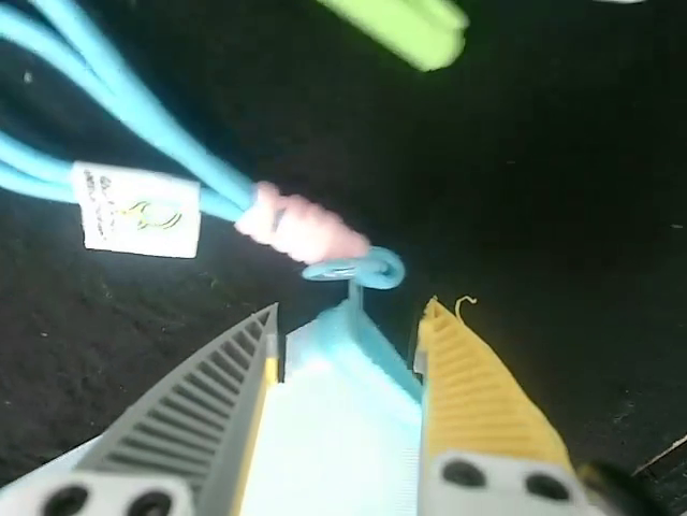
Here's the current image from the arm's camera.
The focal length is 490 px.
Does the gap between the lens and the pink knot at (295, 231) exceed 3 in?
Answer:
yes
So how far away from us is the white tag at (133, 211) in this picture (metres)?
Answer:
0.141 m
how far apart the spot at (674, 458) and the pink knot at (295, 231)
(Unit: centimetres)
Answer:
19.9 cm
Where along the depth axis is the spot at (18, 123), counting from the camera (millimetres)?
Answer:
132 mm
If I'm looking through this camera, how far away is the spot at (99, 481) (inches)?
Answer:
2.9 in
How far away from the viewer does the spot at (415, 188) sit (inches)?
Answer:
5.8 in
